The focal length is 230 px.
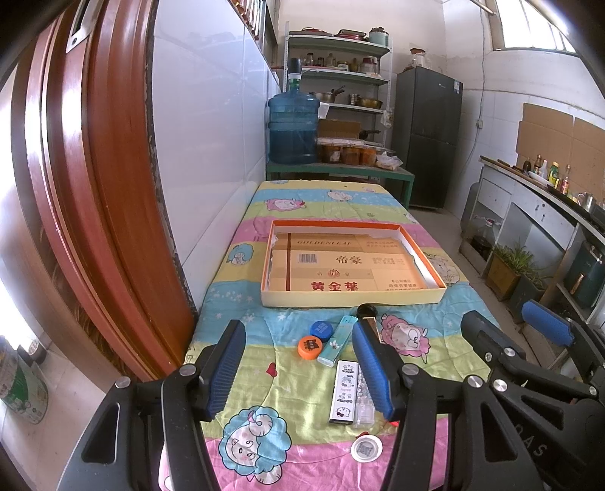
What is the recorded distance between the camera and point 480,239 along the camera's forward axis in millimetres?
1312

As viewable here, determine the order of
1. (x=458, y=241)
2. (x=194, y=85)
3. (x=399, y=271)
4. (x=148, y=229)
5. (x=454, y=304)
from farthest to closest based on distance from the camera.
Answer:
(x=458, y=241), (x=399, y=271), (x=454, y=304), (x=194, y=85), (x=148, y=229)

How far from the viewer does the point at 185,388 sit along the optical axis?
2.56 inches

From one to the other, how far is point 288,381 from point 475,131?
2.612 metres

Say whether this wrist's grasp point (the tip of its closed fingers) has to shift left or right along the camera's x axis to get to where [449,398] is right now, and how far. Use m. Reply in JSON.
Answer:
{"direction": "right", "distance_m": 0.054}

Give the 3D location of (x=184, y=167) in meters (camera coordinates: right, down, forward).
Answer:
(-0.156, -0.131, 0.268)

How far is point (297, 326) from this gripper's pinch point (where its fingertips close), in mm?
183

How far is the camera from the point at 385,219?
613 millimetres

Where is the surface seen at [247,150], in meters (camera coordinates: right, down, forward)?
(-0.159, -0.352, 0.650)

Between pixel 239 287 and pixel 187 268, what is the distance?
9.6cm

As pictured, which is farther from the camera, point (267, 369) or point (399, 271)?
point (399, 271)

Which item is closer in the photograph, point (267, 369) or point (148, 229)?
point (148, 229)

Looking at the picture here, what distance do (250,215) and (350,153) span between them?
32.29 inches

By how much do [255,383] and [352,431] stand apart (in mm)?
122

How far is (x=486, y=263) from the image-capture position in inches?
46.01

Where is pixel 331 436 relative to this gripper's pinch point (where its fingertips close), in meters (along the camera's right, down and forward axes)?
(0.034, 0.143, 0.058)

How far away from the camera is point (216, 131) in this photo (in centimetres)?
36.9

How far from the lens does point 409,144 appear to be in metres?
1.770

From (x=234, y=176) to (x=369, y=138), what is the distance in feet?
6.890

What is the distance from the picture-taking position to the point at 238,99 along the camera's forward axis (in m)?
0.475

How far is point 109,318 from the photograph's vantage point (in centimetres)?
20.2

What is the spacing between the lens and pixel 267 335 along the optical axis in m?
0.295

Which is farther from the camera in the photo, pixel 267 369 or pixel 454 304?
pixel 454 304

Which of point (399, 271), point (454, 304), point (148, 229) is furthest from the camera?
point (399, 271)

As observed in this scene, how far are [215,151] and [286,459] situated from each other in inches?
18.69

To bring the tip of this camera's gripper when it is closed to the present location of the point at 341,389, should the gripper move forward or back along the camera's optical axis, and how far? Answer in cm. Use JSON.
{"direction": "forward", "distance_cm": 9.6}

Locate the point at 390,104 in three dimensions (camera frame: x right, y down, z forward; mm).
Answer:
(896, -1554, 1749)
